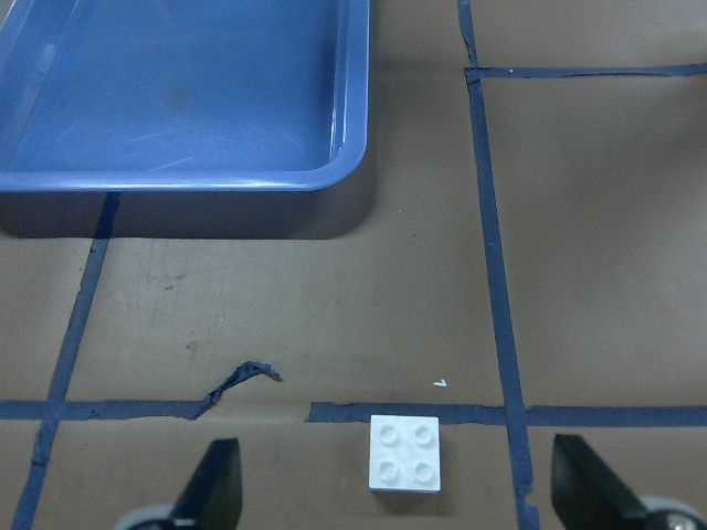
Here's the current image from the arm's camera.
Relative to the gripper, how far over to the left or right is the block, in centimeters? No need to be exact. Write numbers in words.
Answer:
one centimetre right
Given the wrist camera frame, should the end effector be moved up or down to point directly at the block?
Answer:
down
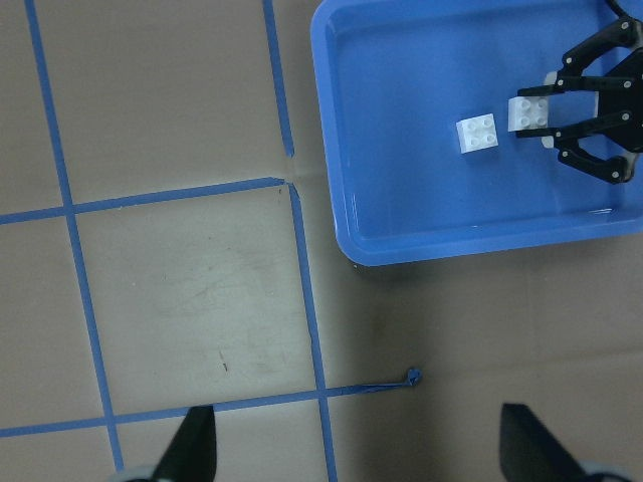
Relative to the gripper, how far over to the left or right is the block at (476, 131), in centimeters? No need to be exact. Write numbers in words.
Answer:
fourteen centimetres right
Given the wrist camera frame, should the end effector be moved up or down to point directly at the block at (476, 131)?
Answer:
up
